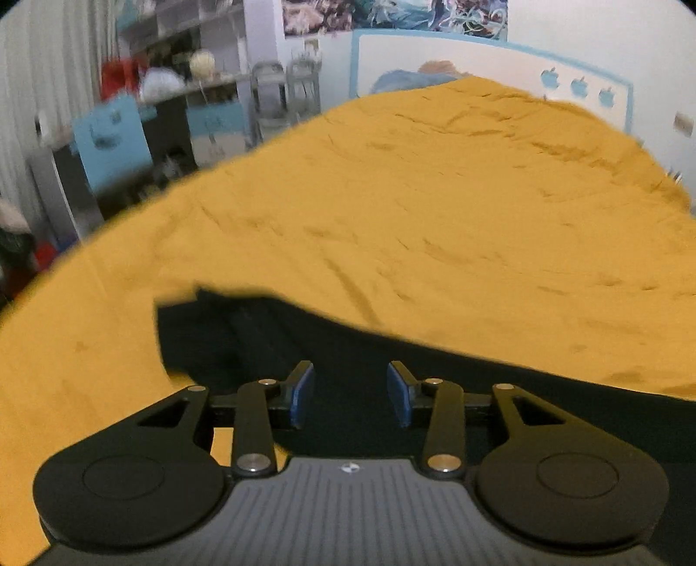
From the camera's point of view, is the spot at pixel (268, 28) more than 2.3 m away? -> No
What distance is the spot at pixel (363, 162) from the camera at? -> ~0.70 m
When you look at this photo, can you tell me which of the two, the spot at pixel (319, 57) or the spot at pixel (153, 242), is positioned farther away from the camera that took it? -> The spot at pixel (319, 57)
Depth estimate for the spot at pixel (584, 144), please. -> ~0.87 m
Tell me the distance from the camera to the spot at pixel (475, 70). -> ~1.26 m
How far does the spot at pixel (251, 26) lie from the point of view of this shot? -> ~1.25 m
